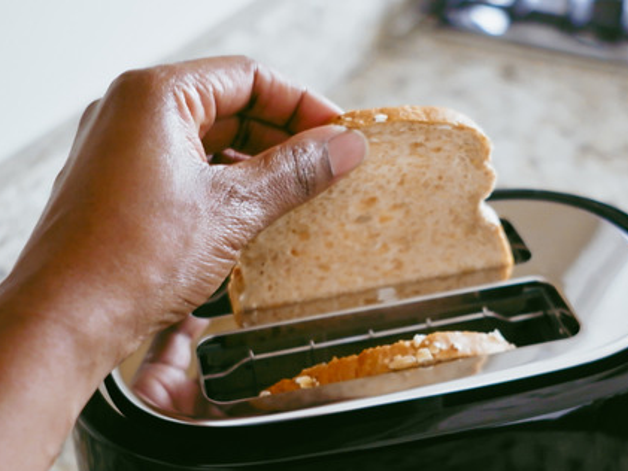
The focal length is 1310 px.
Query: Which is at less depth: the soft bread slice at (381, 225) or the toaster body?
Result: the toaster body
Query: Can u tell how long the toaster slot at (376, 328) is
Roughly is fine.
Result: 141 mm
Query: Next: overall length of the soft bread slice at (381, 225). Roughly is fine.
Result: 115 mm
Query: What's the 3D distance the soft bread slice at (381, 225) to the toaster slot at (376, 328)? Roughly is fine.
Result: 41 mm
